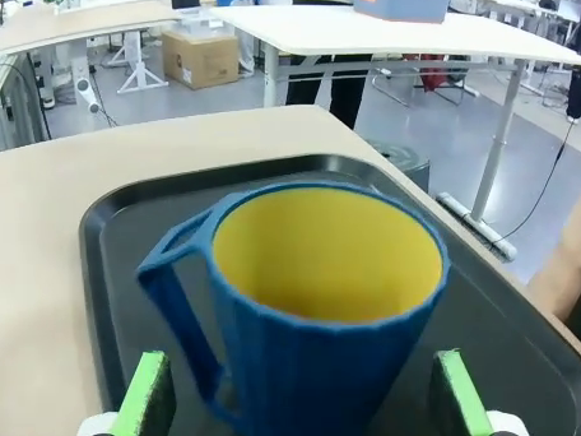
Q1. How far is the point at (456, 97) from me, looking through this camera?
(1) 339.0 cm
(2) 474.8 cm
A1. (1)

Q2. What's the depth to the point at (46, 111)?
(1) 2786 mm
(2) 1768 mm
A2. (1)

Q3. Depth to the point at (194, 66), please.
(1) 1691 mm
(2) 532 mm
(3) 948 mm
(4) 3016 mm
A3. (4)

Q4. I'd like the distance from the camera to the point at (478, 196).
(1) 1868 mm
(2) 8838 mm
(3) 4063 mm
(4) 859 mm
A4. (1)

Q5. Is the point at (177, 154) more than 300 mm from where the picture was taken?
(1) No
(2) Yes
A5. (2)

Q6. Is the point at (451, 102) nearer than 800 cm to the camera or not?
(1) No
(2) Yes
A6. (2)

